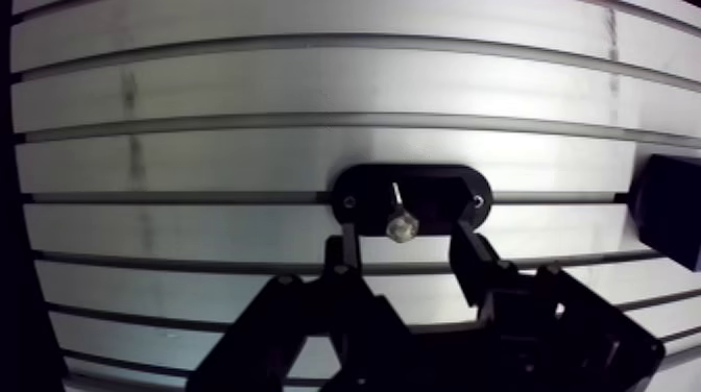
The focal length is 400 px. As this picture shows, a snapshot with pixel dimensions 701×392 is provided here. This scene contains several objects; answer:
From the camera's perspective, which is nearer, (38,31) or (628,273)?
(38,31)

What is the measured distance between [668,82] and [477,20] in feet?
0.606

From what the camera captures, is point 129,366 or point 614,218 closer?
point 614,218

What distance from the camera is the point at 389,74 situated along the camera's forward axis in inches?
9.33

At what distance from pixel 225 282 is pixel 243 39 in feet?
0.543

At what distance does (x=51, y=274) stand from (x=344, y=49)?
29.5 cm

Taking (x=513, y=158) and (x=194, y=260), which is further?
(x=194, y=260)

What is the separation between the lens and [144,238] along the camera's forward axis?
0.868ft

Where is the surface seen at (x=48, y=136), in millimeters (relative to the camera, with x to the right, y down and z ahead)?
(-224, -50, 251)

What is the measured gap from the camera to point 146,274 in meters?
0.272

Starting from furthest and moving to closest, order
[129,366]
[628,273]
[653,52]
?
[129,366], [628,273], [653,52]

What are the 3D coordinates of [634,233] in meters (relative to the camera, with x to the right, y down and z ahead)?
(0.246, 0.027, 0.261)

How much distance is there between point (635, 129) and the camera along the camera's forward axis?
0.246 m

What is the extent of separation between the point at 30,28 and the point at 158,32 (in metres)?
0.124

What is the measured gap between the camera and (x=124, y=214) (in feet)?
0.855

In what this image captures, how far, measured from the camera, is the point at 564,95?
0.778 ft

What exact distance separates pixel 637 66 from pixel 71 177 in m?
0.441

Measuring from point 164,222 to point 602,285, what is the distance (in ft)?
1.130

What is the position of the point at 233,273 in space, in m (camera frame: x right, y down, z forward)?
(-0.072, 0.051, 0.271)

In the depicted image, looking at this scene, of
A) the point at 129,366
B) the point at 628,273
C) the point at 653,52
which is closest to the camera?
the point at 653,52

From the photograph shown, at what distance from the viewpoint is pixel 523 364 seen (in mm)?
79

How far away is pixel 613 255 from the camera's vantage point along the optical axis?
0.896 feet

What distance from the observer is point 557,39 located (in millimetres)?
227
